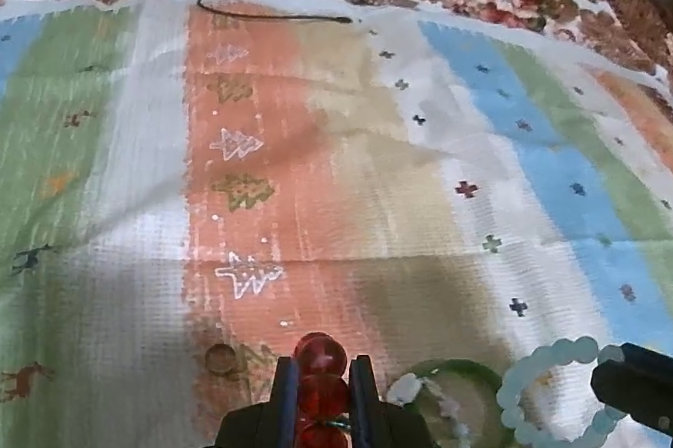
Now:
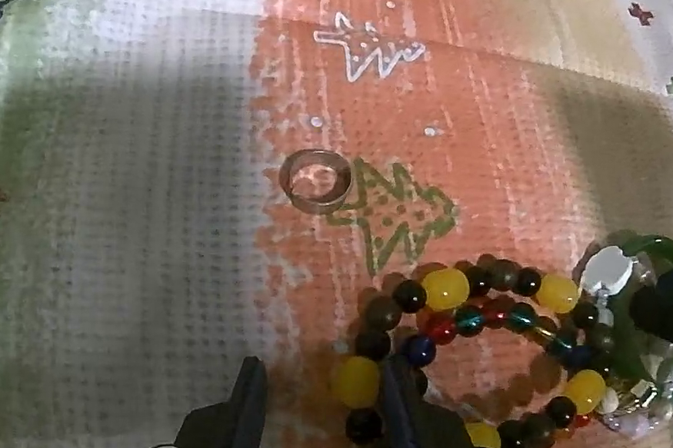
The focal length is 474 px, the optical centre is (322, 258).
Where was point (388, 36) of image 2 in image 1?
[261, 264]
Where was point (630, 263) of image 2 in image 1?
[420, 382]
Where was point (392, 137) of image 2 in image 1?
[262, 330]
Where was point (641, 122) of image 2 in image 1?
[450, 281]
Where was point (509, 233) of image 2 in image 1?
hidden
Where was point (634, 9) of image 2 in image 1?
[461, 187]
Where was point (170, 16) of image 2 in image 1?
[134, 264]
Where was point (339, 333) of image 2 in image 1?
hidden
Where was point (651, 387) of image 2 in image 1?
out of view
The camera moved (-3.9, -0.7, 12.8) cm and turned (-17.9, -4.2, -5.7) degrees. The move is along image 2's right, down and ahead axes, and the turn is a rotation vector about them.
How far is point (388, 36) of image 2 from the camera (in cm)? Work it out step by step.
Same point in image 1: (261, 264)
Lens distortion: too large to triangulate
Depth: about 16.9 cm
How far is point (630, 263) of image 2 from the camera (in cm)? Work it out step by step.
Same point in image 1: (420, 382)
Lens distortion: too large to triangulate
Depth: about 14.8 cm
